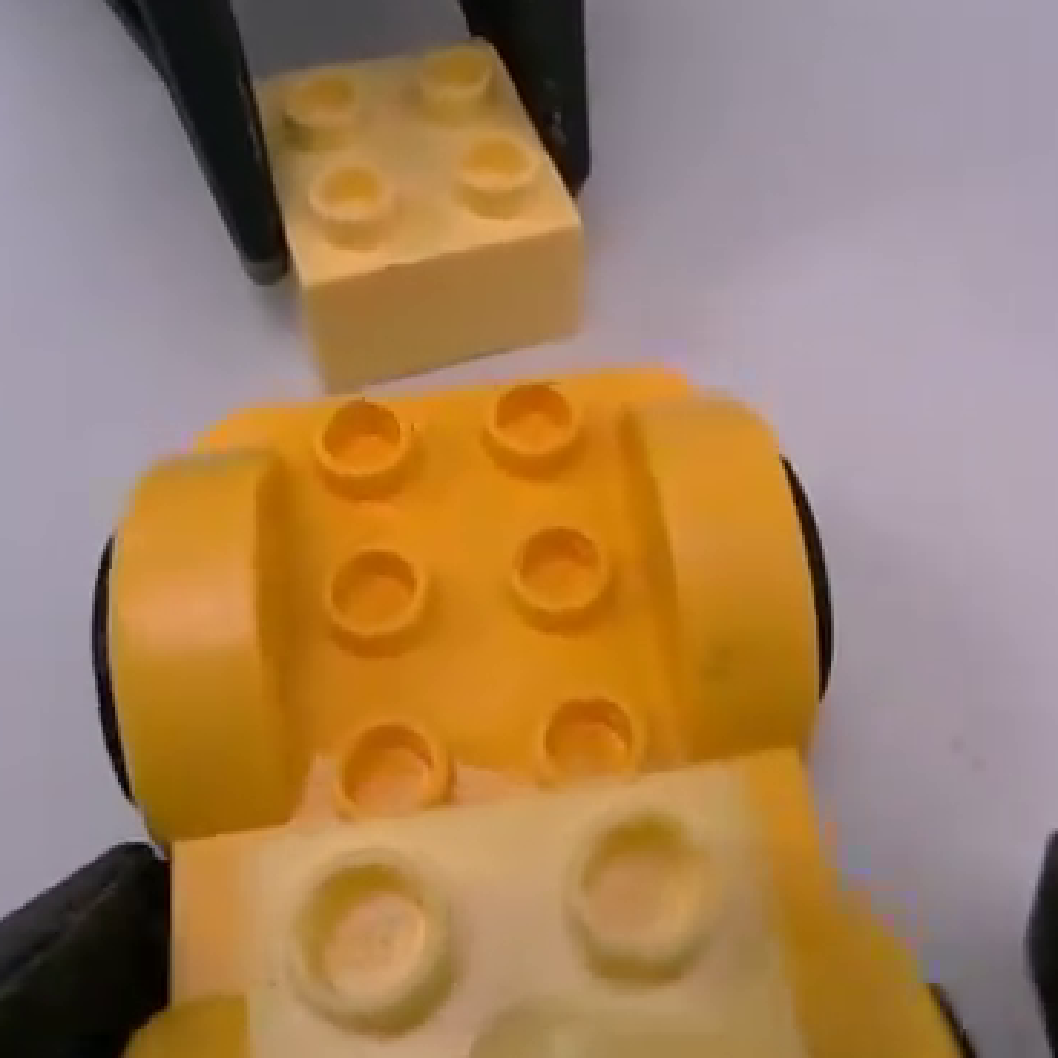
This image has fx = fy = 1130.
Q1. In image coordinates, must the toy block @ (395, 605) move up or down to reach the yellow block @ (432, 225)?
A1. up

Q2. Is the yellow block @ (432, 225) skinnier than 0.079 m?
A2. yes

